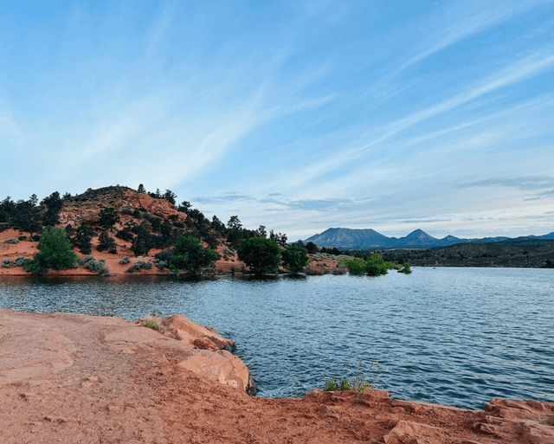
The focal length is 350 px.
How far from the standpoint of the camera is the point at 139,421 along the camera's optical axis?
8.38 metres

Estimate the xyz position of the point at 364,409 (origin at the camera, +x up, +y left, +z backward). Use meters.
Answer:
(-5.50, -2.57, -10.27)

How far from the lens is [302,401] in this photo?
12102 mm

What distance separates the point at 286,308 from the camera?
125 feet

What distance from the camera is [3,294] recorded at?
138 feet

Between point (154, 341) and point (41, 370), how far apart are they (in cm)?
547

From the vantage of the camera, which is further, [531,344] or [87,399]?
[531,344]

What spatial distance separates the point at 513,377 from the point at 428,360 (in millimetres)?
4024

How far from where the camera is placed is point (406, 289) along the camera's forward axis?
195 feet

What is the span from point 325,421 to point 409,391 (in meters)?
7.77

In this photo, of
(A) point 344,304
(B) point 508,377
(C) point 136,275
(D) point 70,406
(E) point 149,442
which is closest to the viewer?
(E) point 149,442

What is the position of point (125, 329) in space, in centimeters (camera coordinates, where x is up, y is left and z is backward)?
(-562, 796, -1838)

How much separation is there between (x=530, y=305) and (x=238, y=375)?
128 feet

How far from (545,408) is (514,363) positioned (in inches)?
429

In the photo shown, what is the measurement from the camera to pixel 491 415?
30.7 ft

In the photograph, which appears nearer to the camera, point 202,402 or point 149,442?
point 149,442

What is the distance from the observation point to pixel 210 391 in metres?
11.6

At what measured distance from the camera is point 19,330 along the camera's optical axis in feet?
55.6

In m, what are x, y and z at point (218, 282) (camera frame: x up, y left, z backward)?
(-11.19, 10.79, -64.81)

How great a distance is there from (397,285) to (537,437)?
63.2m

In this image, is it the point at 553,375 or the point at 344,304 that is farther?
the point at 344,304

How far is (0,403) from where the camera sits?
8531mm

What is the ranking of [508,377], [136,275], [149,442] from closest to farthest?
1. [149,442]
2. [508,377]
3. [136,275]
